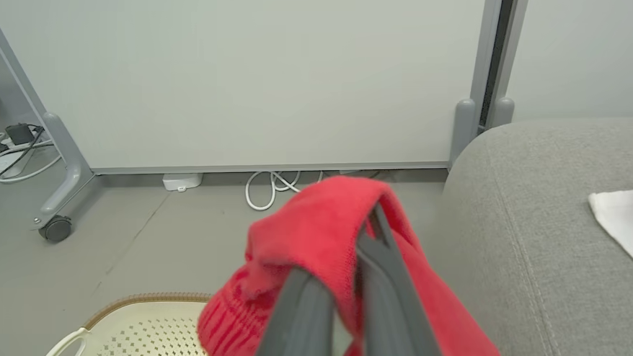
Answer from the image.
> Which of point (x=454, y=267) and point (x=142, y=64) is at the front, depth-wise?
point (x=454, y=267)
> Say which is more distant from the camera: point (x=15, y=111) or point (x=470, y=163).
point (x=15, y=111)
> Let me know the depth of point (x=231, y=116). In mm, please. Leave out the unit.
813
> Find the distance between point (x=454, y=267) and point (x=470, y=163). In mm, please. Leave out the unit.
133
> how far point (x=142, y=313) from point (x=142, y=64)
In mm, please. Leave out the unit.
502
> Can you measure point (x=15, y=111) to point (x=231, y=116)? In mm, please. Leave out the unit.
1313
